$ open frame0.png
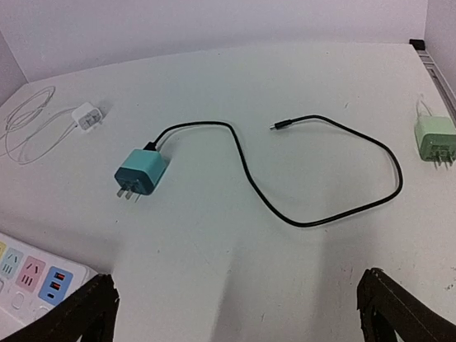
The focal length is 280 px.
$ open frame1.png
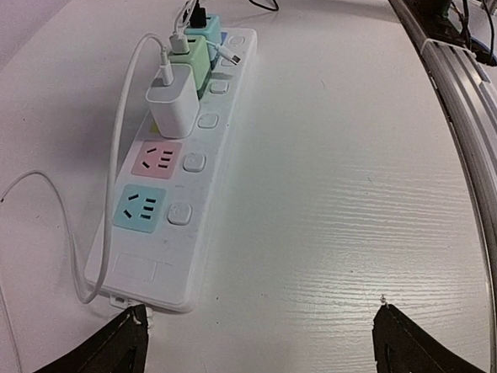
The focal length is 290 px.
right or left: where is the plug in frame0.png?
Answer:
Left
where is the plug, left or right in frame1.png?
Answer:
Left
